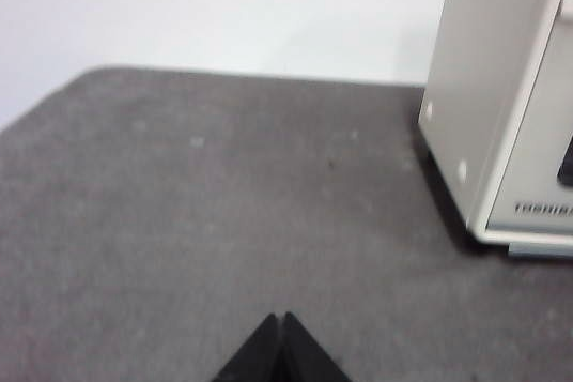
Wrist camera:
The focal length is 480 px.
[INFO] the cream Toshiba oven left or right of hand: right
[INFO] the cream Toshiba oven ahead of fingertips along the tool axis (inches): 7
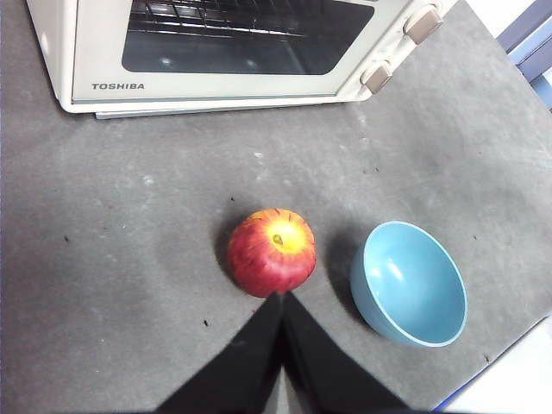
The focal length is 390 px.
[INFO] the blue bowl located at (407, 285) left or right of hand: right
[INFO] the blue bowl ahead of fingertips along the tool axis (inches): 10
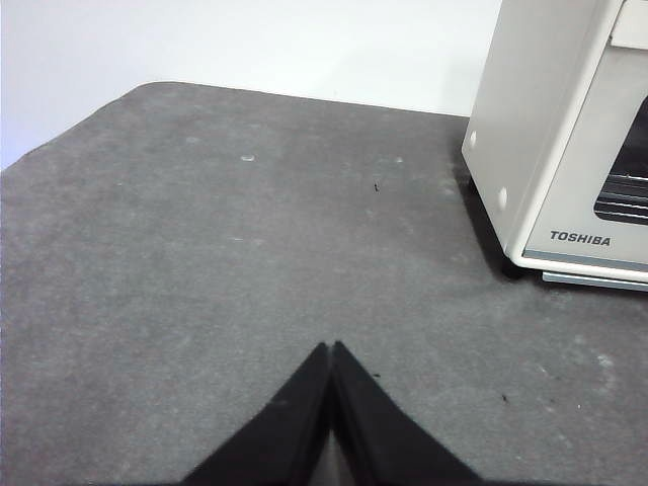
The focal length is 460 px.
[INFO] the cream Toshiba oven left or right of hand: right
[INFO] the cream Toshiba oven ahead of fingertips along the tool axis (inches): 7
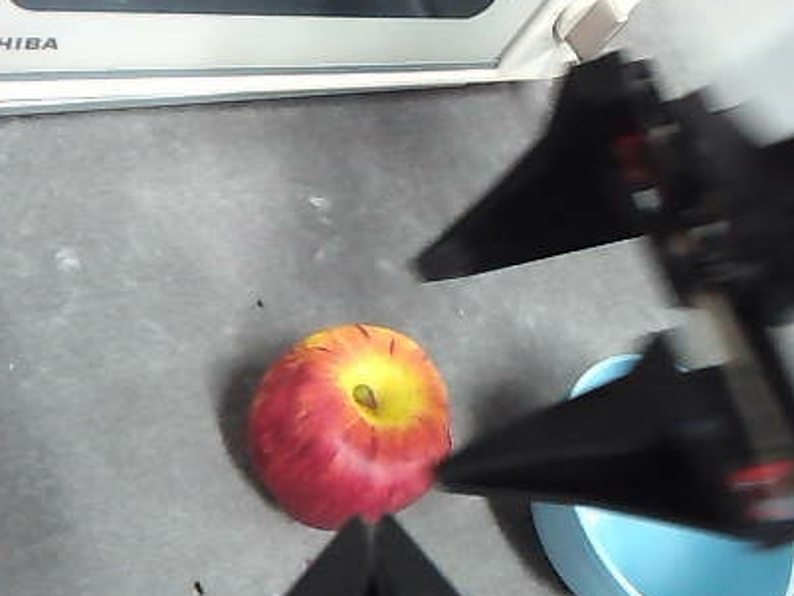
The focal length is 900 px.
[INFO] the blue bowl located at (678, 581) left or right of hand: right
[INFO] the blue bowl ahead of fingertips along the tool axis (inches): 9
